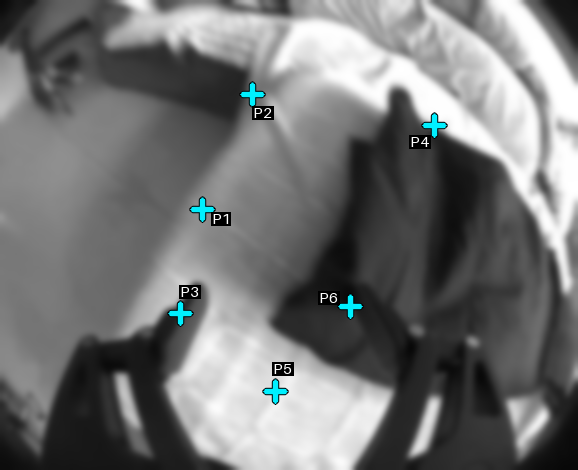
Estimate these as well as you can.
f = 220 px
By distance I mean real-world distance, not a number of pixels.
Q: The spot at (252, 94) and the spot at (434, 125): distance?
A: My estimate is 352mm.
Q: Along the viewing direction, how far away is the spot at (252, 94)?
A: I'd say 385mm.
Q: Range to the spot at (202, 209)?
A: 176mm from the camera.
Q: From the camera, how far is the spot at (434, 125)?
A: 292mm, roughly.
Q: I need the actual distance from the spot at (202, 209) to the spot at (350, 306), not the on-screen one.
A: Roughly 134mm in a straight line.
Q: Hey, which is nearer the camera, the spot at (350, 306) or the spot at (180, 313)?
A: Should be the spot at (180, 313).
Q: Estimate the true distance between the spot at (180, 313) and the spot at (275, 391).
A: Roughly 99mm.
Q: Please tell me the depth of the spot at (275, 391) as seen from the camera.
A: Its depth is about 129mm.
